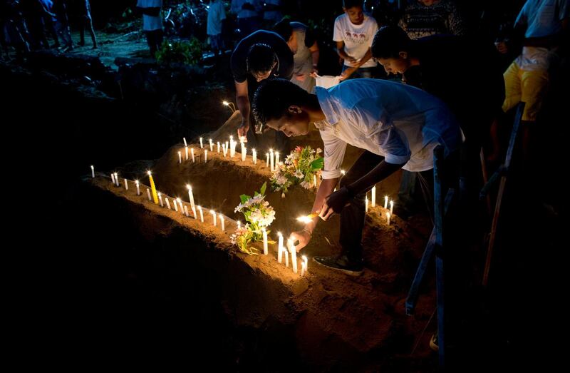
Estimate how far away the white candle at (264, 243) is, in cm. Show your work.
Edges: (264, 228), (266, 255)
Physical size: about 26.8 cm
Apparent size = sqrt((266 - 264)^2 + (255 - 228)^2) = 27 px
Focal length: about 350 px
Depth = focal length * physical size / apparent size = 350 * 26.8 / 27 = 347.4 cm
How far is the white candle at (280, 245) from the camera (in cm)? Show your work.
Edges: (280, 232), (280, 263)
Physical size: about 29.9 cm
Apparent size = 263 - 232 = 31 px
Depth = focal length * physical size / apparent size = 350 * 29.9 / 31 = 337.6 cm
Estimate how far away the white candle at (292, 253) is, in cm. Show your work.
Edges: (289, 238), (297, 273)
Physical size: about 32.5 cm
Apparent size = sqrt((297 - 289)^2 + (273 - 238)^2) = 36 px
Depth = focal length * physical size / apparent size = 350 * 32.5 / 36 = 316.0 cm
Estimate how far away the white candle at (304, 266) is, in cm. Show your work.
Edges: (304, 255), (303, 275)
Physical size: about 19.0 cm
Apparent size = sqrt((304 - 303)^2 + (275 - 255)^2) = 20 px
Depth = focal length * physical size / apparent size = 350 * 19.0 / 20 = 332.5 cm
